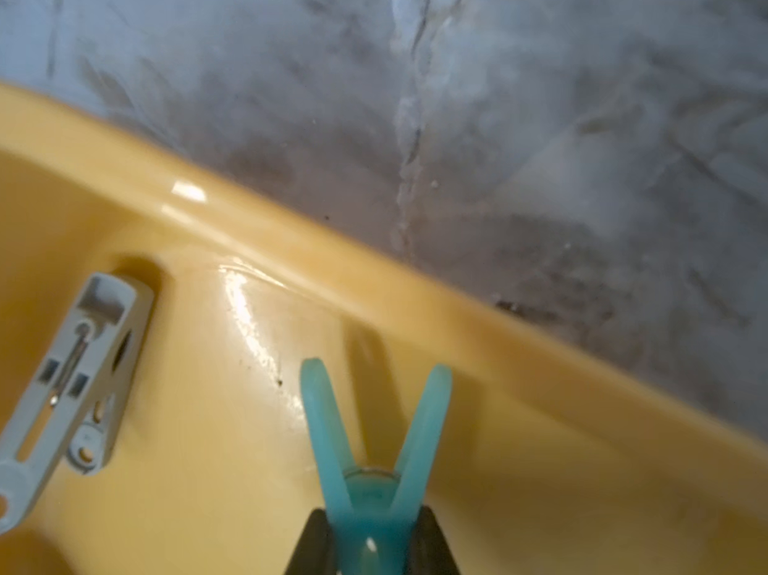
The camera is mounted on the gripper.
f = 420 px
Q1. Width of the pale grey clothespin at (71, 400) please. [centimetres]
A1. About 2.6 cm.

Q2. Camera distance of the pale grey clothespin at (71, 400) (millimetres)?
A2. Looks like 93 mm.

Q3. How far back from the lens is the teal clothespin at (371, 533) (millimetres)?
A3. I'd say 82 mm.

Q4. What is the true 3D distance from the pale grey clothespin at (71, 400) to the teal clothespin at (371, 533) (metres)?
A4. Around 0.072 m.

